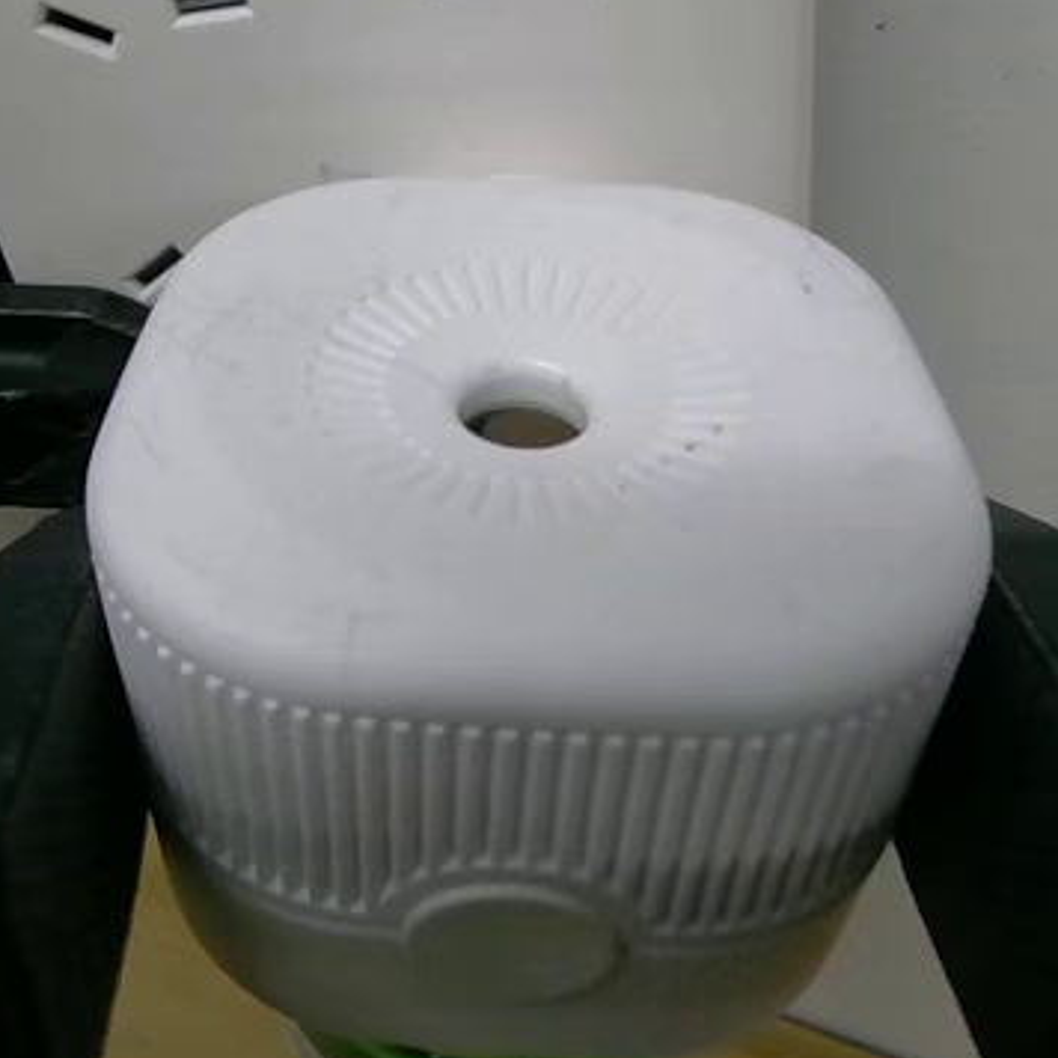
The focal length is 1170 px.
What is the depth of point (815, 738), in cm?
6.3
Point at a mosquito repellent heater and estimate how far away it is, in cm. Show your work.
Location: (545, 524)
Edges: (108, 618), (973, 618)
Apparent span = 973 − 108 = 865 px
True span ≈ 5.1 cm
Distance = focal length × true span ÷ apparent span = 1170 × 5.1 ÷ 865 = 6.9 cm
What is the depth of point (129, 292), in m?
0.134
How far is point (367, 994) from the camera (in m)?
0.076
